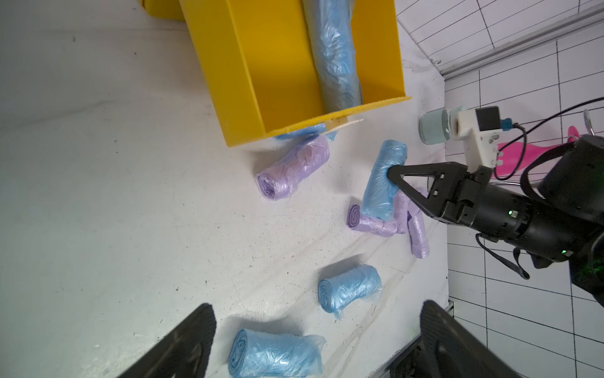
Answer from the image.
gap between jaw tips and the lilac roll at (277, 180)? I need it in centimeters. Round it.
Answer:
roughly 15 centimetres
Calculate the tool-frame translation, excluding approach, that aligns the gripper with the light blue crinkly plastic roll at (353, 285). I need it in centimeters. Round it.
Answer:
right 6 centimetres, down 17 centimetres
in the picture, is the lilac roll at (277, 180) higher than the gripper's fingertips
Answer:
yes
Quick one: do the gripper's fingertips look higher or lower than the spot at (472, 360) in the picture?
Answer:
higher
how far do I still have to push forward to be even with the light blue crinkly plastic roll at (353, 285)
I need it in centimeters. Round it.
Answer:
roughly 15 centimetres
